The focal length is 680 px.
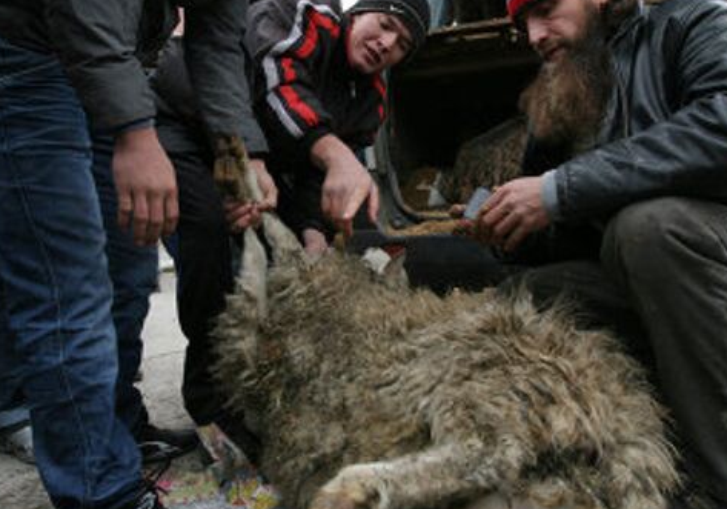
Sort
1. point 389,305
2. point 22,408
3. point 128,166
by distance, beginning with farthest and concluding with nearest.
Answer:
point 22,408 > point 389,305 > point 128,166

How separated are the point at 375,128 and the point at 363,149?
48 centimetres

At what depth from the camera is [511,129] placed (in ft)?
14.8

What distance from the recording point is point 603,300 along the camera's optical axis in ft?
8.07

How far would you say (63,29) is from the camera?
62.9 inches

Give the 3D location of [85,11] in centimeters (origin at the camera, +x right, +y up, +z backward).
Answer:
(-65, 57, -157)

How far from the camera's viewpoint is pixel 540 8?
8.28ft

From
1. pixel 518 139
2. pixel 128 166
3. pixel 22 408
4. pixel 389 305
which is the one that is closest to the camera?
pixel 128 166

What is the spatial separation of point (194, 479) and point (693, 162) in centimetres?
208

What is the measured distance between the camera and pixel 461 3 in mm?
4804

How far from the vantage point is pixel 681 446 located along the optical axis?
203 centimetres

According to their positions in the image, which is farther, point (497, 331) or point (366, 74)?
point (366, 74)

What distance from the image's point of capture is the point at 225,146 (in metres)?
2.44

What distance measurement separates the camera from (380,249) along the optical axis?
355cm

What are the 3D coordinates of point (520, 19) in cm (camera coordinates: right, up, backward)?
(62, 94, -264)

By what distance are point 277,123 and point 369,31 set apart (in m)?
0.59

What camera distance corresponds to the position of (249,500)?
244 cm

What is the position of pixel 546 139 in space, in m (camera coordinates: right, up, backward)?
(0.73, 0.46, -2.68)

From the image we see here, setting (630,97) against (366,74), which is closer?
(630,97)

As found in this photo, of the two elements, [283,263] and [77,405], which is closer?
[77,405]

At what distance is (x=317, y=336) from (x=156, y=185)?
75cm

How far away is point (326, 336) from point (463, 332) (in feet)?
1.61

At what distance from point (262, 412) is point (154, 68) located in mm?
1558
